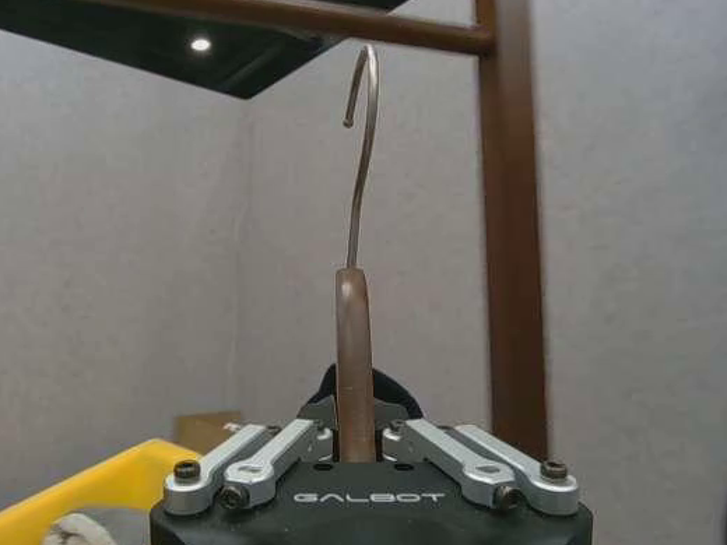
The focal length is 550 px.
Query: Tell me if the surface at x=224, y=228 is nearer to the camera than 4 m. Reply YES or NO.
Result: YES
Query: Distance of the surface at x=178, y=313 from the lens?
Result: It's roughly 2.19 m from the lens.
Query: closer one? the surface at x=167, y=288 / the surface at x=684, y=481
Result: Closer: the surface at x=684, y=481
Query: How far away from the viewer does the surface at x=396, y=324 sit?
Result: Around 1.50 m.
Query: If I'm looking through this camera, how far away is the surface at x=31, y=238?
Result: Roughly 1.87 m.
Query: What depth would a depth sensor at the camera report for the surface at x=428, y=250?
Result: Close to 1.45 m.
